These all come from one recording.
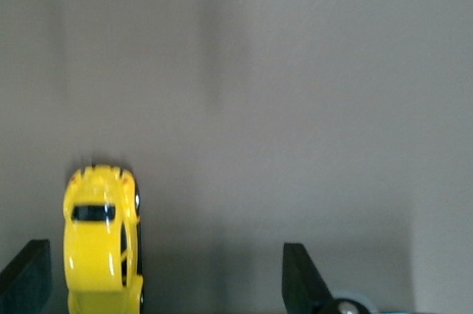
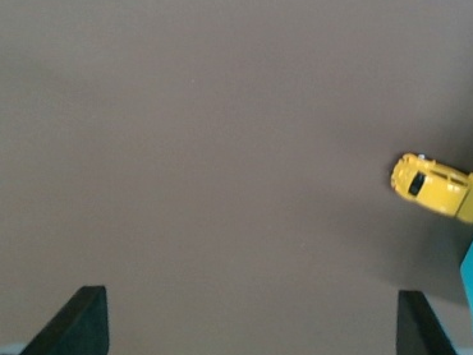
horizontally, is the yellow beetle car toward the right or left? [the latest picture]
Right.
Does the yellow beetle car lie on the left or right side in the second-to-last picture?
Left.
